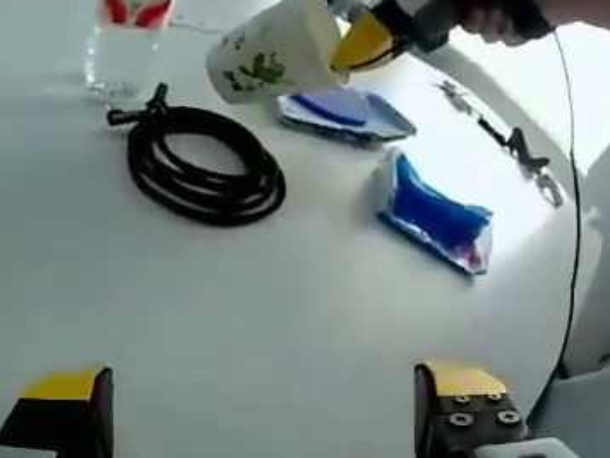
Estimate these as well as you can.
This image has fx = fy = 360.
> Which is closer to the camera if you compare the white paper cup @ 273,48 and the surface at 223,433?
The surface at 223,433 is in front.
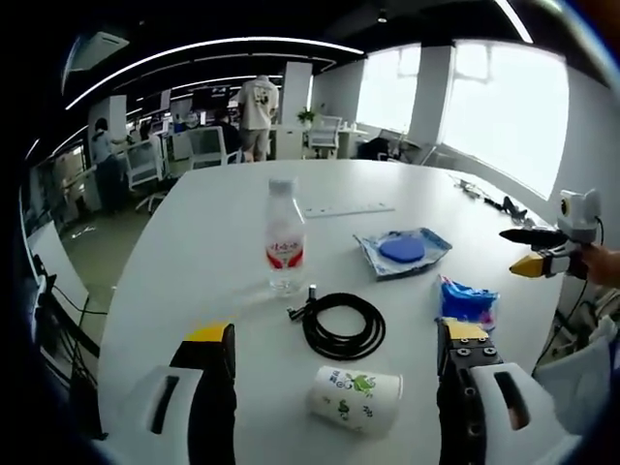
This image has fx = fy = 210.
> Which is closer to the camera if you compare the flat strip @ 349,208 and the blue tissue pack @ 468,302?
The blue tissue pack is in front.
